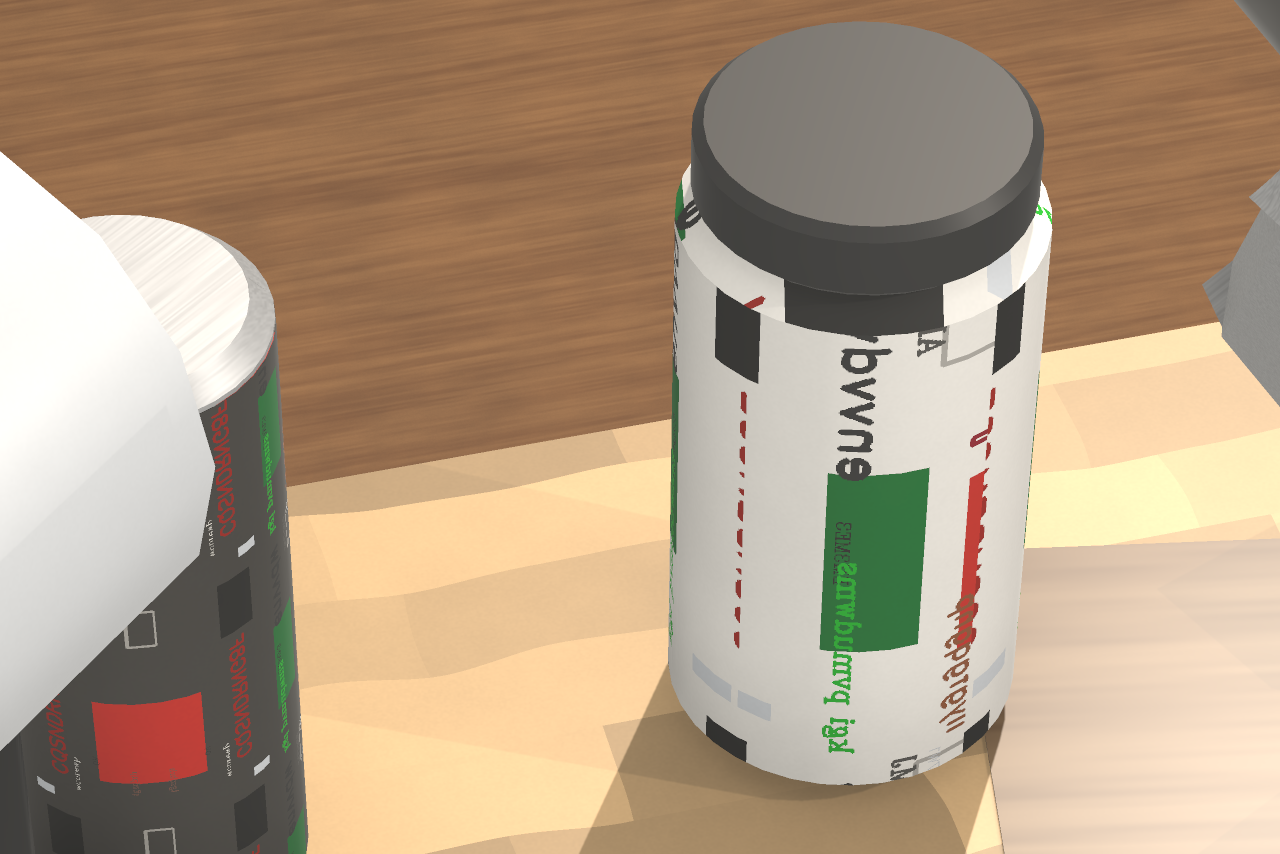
### How far is the point at (552, 205) from me, looking through this camera? I need it in centimeters. Spell it out.
Two hundred eighteen centimetres.

### Along the optical axis, what's the offset from the point at (1071, 850) to the point at (186, 214)? I need it in centimeters. Spell it out.
One hundred thirty-five centimetres.

### Let me check the distance from the point at (297, 102) to the jar @ (854, 399). I need it in centimeters. Spell it out.
One hundred forty-nine centimetres.

### Let me know the depth of the jar @ (854, 399). I need it in centimeters. Spell it out.
Seventy-seven centimetres.

